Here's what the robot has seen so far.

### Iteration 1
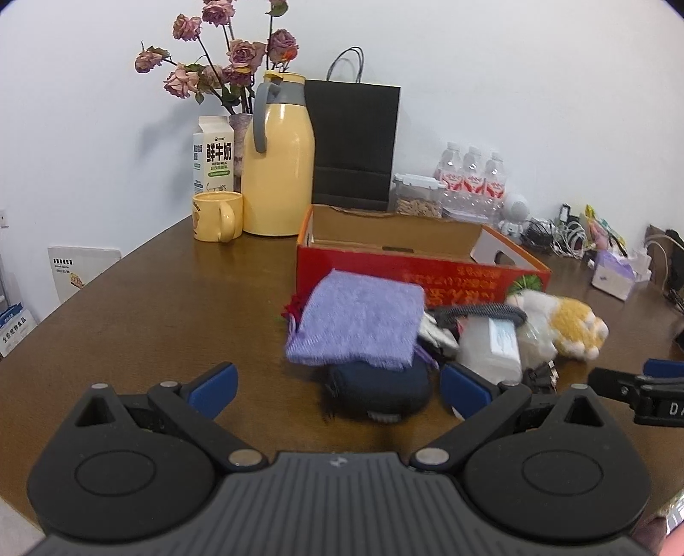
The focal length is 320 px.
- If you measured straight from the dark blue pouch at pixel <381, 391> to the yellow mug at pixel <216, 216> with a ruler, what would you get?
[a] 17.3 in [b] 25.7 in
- a

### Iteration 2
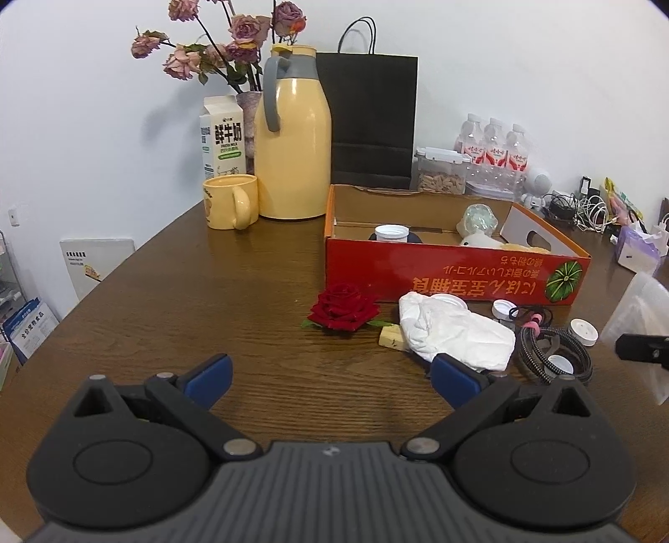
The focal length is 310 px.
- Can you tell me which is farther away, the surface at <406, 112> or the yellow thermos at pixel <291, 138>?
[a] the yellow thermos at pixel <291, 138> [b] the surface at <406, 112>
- b
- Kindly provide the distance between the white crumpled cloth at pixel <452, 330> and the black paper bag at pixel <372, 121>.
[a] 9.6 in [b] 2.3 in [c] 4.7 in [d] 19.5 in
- d
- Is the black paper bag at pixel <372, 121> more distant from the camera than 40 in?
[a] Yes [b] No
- b
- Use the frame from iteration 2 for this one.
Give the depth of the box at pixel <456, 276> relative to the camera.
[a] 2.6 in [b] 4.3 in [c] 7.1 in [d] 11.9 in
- d

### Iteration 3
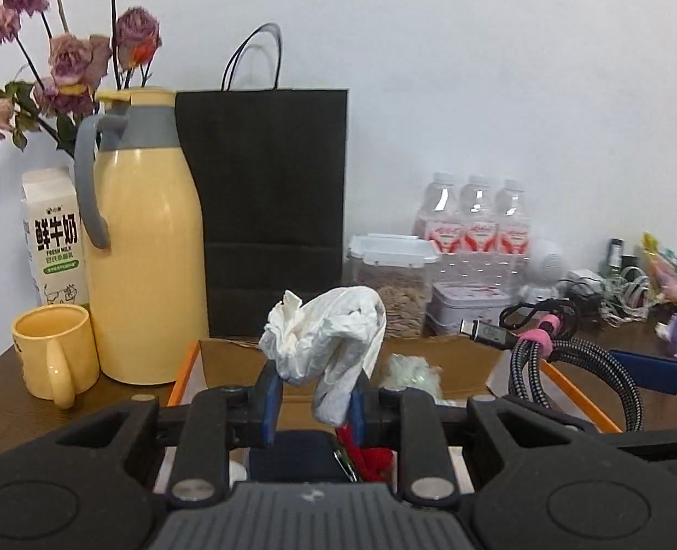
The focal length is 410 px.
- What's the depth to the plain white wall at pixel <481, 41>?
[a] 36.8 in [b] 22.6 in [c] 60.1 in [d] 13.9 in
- b
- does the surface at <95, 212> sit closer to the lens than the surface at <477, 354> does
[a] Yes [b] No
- a
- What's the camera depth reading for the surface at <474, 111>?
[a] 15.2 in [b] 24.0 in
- b
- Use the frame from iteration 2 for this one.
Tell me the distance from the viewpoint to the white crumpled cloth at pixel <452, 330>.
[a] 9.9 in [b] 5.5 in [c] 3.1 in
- a
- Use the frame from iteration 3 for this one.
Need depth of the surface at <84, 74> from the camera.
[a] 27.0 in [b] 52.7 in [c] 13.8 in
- c

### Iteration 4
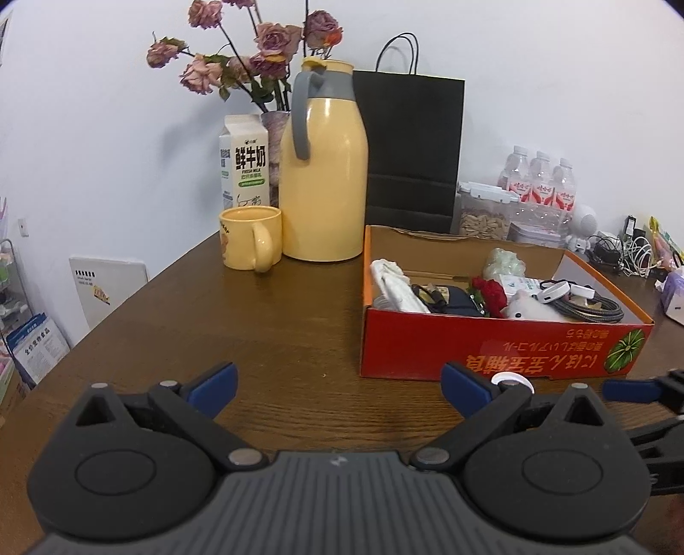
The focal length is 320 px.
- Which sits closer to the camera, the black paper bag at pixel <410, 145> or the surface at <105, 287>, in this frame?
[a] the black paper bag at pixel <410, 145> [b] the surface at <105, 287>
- a
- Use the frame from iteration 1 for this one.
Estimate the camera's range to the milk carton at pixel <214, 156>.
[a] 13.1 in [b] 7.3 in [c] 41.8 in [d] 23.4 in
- d

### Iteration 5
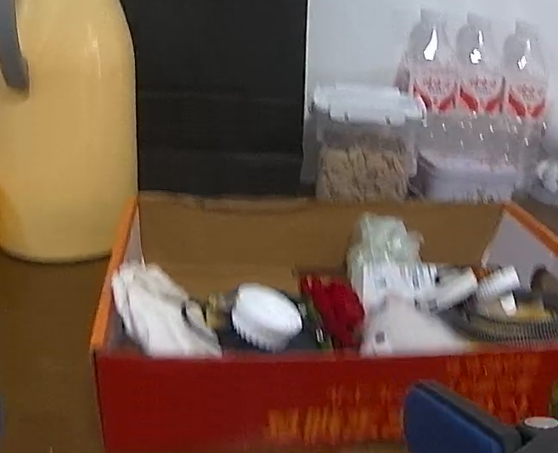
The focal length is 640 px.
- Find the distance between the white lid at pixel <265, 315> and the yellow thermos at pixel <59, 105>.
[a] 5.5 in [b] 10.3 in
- b
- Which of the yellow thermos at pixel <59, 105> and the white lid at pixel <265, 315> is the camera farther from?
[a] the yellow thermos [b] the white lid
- a
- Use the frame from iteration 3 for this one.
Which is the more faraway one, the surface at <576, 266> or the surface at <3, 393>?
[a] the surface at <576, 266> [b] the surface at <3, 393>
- a
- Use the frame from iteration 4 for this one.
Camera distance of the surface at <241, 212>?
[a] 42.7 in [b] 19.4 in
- b
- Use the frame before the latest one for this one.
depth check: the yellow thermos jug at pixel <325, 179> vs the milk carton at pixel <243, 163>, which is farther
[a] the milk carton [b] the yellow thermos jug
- a
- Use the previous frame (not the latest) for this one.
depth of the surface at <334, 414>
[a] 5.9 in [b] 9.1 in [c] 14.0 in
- b
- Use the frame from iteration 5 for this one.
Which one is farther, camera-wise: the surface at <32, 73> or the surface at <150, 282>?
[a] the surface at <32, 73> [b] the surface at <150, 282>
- a
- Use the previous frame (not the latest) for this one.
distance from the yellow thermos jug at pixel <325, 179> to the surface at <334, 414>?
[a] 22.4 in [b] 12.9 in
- b
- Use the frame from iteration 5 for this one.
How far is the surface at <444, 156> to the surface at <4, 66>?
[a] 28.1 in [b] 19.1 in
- b
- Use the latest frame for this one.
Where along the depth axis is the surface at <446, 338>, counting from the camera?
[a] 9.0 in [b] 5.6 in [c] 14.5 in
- c
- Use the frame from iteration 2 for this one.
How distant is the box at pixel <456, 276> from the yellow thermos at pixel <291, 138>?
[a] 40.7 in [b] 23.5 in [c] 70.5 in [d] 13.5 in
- d
